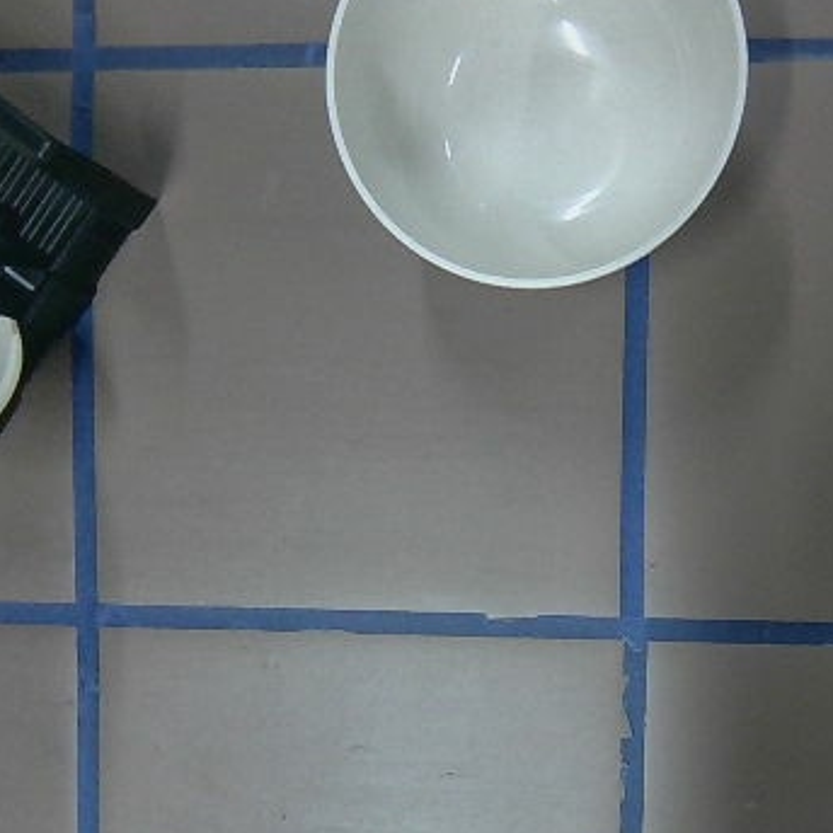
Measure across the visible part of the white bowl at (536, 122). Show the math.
Physical size ≈ 14.3 cm
Edge pixels: (332, 129), (737, 129)
Size in pixels = 737 - 332 = 405 px
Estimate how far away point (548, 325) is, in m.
0.47
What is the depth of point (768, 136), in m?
0.46
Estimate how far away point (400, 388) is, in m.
0.47
